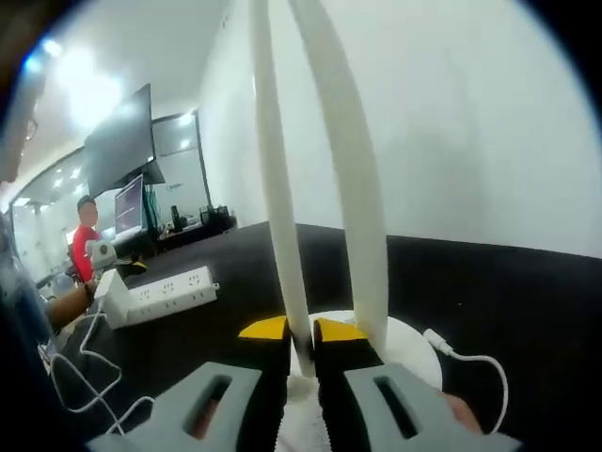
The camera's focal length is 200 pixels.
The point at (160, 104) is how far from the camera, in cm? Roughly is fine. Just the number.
180
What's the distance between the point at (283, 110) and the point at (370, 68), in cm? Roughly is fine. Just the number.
37
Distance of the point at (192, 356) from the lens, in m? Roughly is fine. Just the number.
0.14
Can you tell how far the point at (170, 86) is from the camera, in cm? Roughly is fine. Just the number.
156
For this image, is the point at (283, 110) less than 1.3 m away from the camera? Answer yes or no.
yes
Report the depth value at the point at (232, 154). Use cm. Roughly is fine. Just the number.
119
